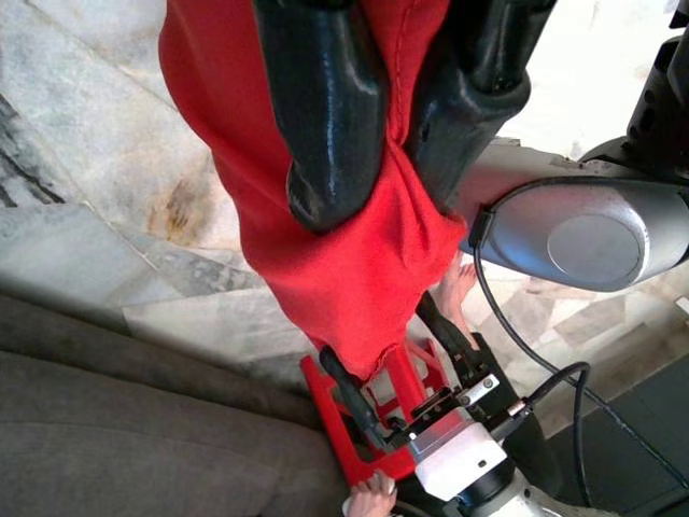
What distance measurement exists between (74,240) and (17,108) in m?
0.273

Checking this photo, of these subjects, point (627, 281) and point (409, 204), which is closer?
point (409, 204)

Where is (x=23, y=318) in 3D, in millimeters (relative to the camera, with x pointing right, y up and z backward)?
(-620, -115, -807)

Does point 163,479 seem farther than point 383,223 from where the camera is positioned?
Yes

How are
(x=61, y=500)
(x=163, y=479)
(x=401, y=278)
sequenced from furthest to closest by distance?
(x=163, y=479)
(x=61, y=500)
(x=401, y=278)

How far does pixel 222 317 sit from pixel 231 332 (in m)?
0.065

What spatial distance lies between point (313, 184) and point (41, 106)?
85.7 centimetres

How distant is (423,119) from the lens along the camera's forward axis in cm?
6.2

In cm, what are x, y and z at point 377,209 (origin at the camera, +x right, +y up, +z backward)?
(0.5, 0.8, -6.9)

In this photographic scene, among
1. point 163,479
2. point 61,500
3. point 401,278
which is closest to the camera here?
point 401,278

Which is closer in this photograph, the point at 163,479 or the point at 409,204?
the point at 409,204

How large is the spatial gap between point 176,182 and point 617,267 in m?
0.802

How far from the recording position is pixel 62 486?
67.5 centimetres

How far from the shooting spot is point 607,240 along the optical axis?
0.260 m

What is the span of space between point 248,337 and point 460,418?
1015mm

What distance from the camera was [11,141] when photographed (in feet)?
2.390

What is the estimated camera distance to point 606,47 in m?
0.952

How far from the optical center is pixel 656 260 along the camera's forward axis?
0.843 feet

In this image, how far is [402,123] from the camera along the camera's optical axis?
63 mm

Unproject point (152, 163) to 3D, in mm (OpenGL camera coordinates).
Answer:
(-378, 183, -820)

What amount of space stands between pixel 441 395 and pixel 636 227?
15.4cm

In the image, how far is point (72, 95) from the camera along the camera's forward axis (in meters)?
0.712

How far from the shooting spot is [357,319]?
0.105 meters
